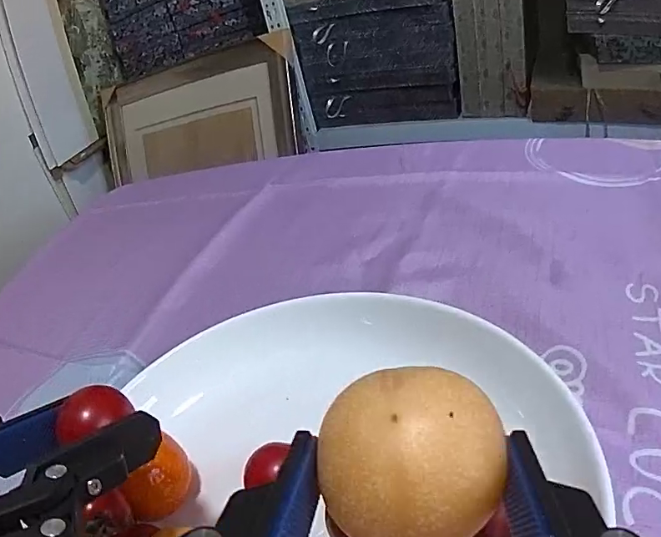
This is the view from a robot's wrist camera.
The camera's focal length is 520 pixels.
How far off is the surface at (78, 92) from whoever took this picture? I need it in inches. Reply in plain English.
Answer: The camera is 54.8 inches from the surface at (78, 92).
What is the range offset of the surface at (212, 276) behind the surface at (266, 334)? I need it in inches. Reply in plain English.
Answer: The surface at (212, 276) is farther by 5.2 inches.
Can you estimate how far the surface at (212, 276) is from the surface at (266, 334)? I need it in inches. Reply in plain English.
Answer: They're about 5.9 inches apart.
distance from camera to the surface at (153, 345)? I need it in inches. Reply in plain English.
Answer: It's roughly 14.4 inches from the lens.
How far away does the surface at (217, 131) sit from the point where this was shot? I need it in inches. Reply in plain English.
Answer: Its depth is about 51.2 inches.
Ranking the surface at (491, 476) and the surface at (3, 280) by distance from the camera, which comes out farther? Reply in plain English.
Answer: The surface at (3, 280) is further away.
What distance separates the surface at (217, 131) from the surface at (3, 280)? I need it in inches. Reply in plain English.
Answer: Approximately 28.5 inches.
